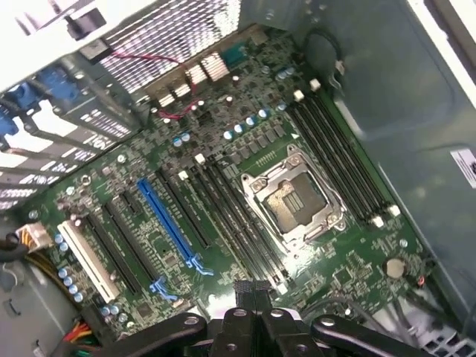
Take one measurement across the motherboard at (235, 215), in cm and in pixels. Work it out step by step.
Real size: about 32.3 cm
Edge pixels: (84, 307), (357, 141)
Apparent size = sqrt((357 - 84)^2 + (307 - 141)^2) = 320 px
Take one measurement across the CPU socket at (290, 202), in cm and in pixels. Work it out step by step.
Real size: about 7.6 cm
Edge pixels: (264, 223), (323, 178)
Apparent size = sqrt((323 - 264)^2 + (223 - 178)^2) = 74 px
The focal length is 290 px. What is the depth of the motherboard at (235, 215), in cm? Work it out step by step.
Distance = focal length * real size / apparent size = 290 * 32.3 / 320 = 29.3 cm
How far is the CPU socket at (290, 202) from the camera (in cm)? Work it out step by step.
Distance = focal length * real size / apparent size = 290 * 7.6 / 74 = 29.8 cm
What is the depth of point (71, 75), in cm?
17.9
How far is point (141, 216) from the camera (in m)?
0.292
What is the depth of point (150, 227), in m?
0.292
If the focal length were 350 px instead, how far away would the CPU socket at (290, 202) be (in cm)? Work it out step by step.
Distance = focal length * real size / apparent size = 350 * 7.6 / 74 = 35.9 cm
